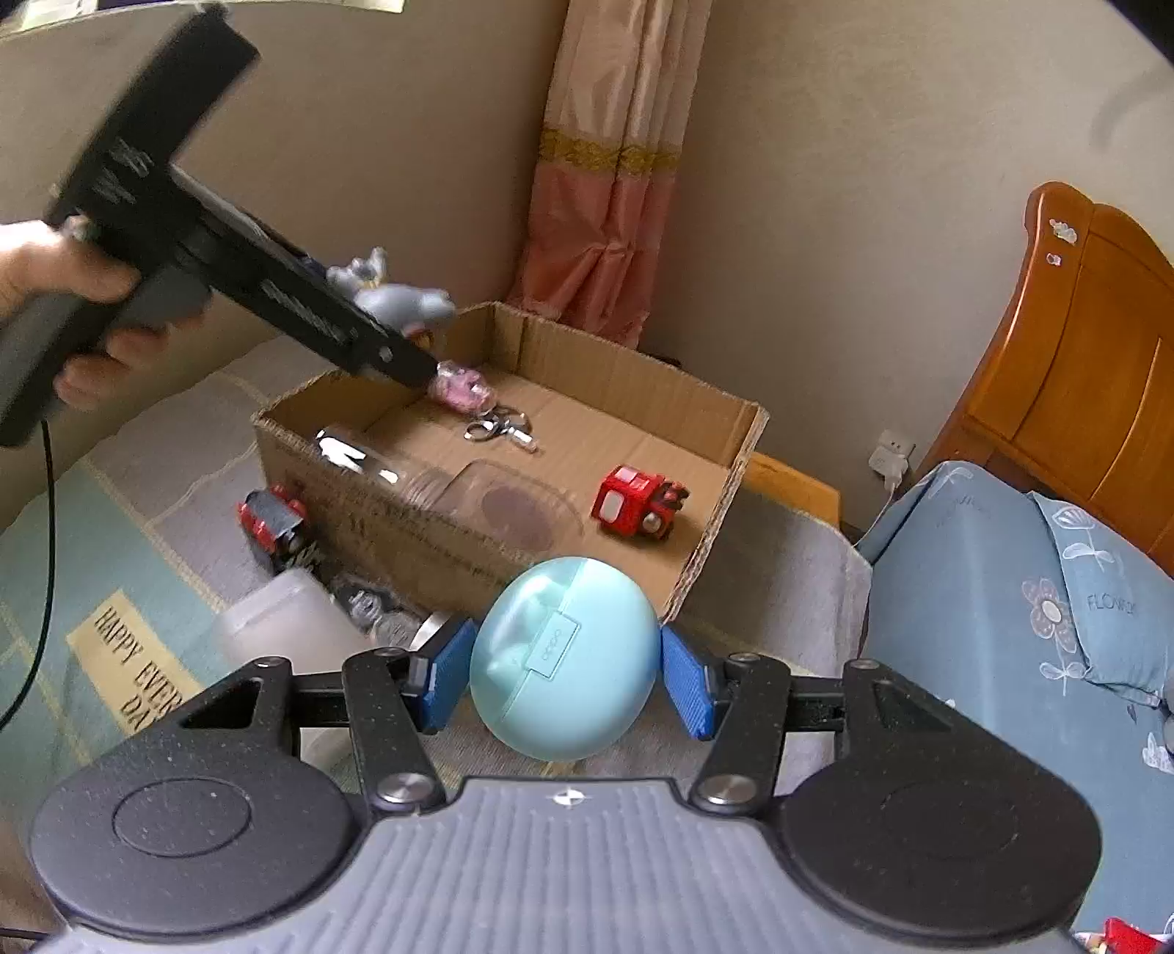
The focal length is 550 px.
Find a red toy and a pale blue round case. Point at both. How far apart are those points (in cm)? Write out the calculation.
Red toy: pixel (633, 501), depth ≈ 32.5 cm
Pale blue round case: pixel (564, 667), depth ≈ 12.7 cm
Gap across the image ≈ 5.6 cm
Depth gap = 32.5 − 12.7 = 19.8 cm
Distance = √(gap across the image² + depth gap²) = √(5.6² + 19.8²) = 20.6 cm
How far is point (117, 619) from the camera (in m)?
0.239
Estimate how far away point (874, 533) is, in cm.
100.2
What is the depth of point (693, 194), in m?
0.999
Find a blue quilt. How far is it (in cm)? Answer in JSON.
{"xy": [968, 604], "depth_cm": 58.3}
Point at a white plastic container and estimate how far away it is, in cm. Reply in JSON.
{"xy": [291, 617], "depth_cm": 23.1}
